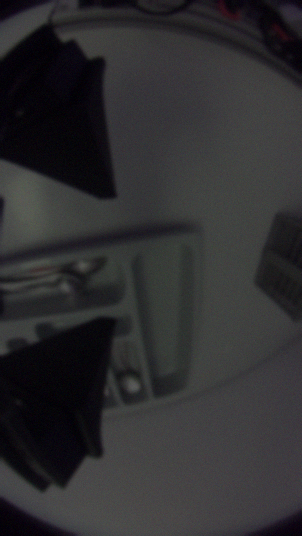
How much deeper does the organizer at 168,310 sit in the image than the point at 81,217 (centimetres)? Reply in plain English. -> The distance from the camera to the organizer at 168,310 exceeds that to the point at 81,217 by 10.0 centimetres.
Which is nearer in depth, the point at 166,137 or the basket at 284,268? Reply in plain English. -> The nearer to the camera, of the point at 166,137 and the basket at 284,268, is the point at 166,137.
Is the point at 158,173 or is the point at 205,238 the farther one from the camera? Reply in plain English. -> Depth comparison of the point at 158,173 and the point at 205,238: the farther is the point at 205,238.
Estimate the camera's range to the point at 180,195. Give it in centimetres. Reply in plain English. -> The point at 180,195 lies at roughly 21.2 centimetres from the camera.
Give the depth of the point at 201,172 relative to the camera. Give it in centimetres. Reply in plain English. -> The photo places the point at 201,172 at a depth of 20.6 centimetres.
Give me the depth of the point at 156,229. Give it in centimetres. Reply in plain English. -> The camera is separated from the point at 156,229 by 22.3 centimetres.
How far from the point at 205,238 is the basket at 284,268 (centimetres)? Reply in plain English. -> As the crow flies, the basket at 284,268 to the point at 205,238 is 13.8 centimetres.
